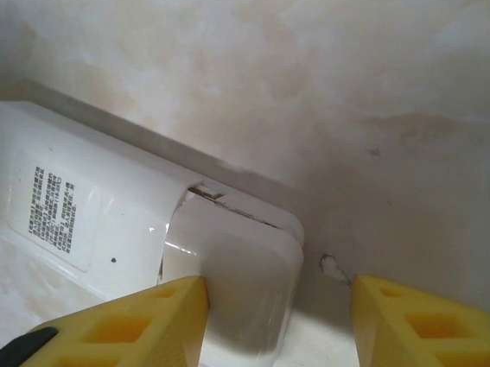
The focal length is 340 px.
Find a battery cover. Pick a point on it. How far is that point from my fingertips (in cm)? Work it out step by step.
Where the fingertips would meet: at (278, 291), depth ≈ 9.3 cm
Battery cover: at (234, 273), depth ≈ 8.9 cm
Forward = object depth - fingertip depth = 8.9 - 9.3 = -0.4 cm
Right of the fingertips ≈ -1.2 cm
Down from the fingertips ≈ -0.6 cm
Total distance = sqrt(forward^2 + right^2 + down^2) = sqrt((-0.4)^2 + (-1.2)^2 + (-0.6)^2) = 1.4 cm
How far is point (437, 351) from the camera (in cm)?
5.7
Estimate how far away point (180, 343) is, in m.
0.071
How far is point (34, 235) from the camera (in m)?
0.121
